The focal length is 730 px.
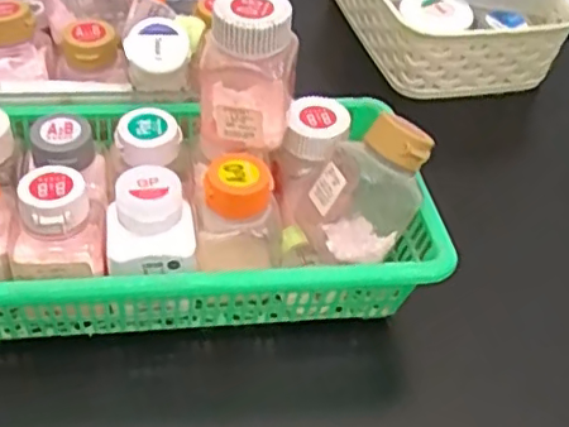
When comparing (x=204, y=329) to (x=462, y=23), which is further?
(x=462, y=23)

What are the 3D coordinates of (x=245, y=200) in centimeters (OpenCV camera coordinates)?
(-1.8, -0.6, 33.3)

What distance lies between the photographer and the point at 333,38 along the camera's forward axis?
0.68 metres

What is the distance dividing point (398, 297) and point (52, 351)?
0.556ft

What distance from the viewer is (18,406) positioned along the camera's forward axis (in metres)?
0.35

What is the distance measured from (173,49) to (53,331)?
6.17 inches

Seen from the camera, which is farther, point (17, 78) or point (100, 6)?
point (100, 6)

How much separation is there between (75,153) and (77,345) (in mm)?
93

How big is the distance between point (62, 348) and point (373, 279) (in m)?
0.15

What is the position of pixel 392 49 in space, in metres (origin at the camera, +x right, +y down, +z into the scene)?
(0.077, -0.117, 0.518)

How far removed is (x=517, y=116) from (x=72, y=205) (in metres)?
0.36

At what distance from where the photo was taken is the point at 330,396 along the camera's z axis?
39.4 cm

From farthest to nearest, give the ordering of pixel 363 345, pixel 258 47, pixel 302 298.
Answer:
pixel 363 345 > pixel 302 298 > pixel 258 47

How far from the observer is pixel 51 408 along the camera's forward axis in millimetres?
356

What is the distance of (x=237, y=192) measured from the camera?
0.33m

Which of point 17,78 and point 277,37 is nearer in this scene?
point 277,37

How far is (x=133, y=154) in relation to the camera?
13.86 inches

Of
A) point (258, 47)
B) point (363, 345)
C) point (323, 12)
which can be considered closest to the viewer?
point (258, 47)

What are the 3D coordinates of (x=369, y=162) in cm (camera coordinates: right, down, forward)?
(4.0, -2.4, 34.6)

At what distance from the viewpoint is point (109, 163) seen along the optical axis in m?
0.37

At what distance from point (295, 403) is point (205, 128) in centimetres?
15.4

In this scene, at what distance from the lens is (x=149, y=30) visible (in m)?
0.38

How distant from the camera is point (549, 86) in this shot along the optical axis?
1.801ft
